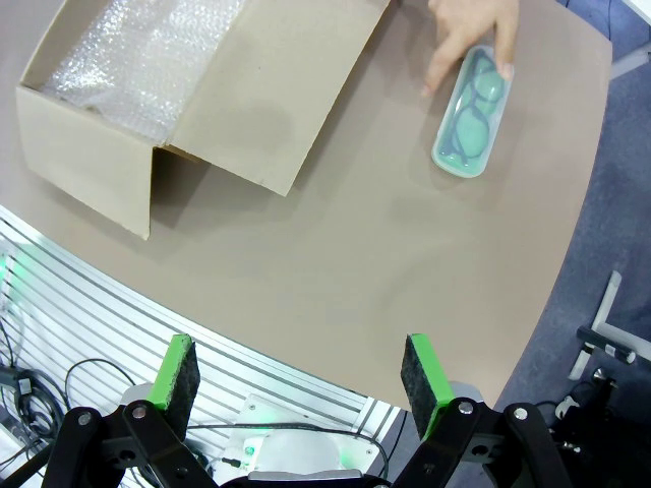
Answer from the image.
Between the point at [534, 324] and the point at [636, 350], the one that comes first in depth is the point at [534, 324].
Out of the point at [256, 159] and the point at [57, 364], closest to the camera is the point at [256, 159].
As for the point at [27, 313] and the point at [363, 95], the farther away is the point at [27, 313].
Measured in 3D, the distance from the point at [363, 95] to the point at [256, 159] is 14.5 cm.
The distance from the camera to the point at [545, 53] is 36.9 cm.
